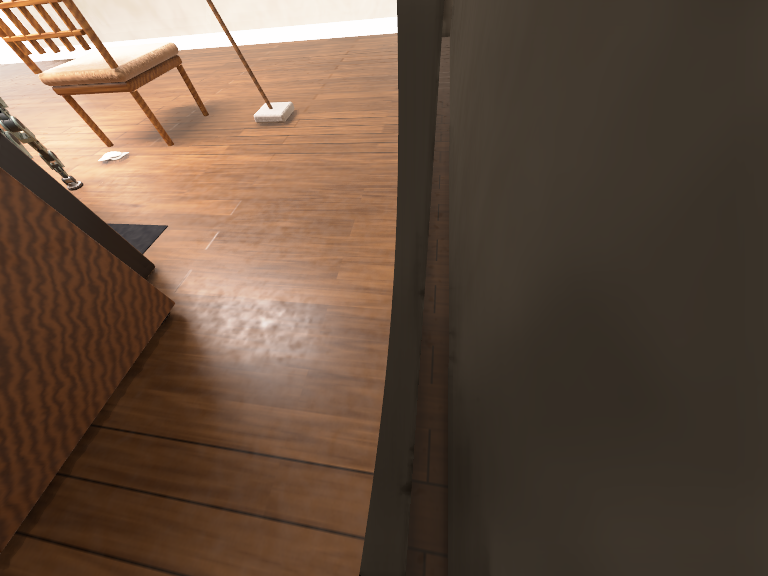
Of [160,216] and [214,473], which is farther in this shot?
[160,216]

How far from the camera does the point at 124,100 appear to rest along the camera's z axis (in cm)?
303.1

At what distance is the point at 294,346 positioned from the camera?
1049mm

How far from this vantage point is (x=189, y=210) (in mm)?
1652

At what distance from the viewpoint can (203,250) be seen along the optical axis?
4.673 ft

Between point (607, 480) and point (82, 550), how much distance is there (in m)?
1.276

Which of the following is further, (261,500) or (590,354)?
(261,500)

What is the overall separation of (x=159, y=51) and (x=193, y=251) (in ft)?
6.095

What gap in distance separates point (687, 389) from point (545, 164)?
0.672 ft

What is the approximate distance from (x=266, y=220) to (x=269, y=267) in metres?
0.374

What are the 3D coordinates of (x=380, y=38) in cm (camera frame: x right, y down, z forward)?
(-4.8, -339.7, 367.6)

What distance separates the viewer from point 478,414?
1.432ft

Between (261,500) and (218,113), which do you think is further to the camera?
(218,113)

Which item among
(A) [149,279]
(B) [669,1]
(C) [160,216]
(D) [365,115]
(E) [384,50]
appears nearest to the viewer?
(B) [669,1]

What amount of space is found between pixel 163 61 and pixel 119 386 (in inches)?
99.34

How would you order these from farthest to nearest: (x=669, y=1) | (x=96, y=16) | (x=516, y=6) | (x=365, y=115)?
(x=96, y=16) → (x=365, y=115) → (x=516, y=6) → (x=669, y=1)

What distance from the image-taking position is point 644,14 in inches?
5.24

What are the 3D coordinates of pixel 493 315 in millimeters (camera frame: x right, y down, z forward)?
(155, 39, 383)

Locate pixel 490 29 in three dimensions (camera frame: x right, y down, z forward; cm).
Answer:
(22.0, -53.4, 55.7)

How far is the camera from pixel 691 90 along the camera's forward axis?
10.6cm

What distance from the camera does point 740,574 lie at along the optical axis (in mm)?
80

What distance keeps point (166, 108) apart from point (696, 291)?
157.10 inches

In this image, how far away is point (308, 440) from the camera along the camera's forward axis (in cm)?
85.1
